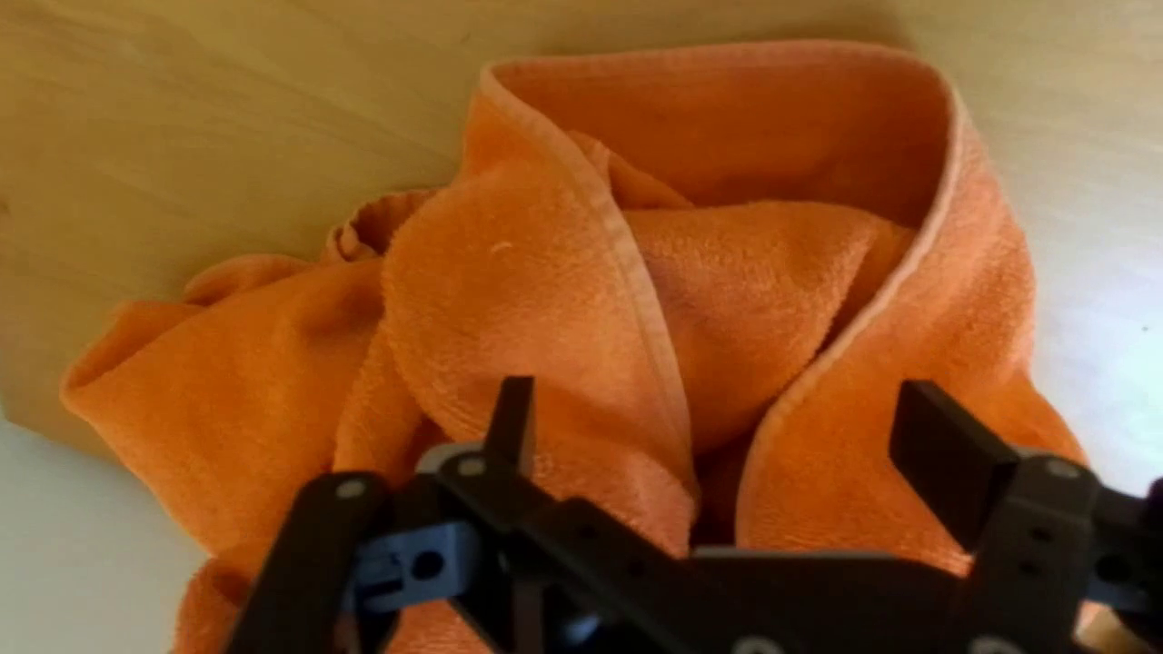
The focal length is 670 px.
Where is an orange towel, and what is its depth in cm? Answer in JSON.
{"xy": [716, 246], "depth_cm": 18.4}
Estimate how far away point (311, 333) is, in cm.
23.6
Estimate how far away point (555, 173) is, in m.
0.174
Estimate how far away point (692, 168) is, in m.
0.220
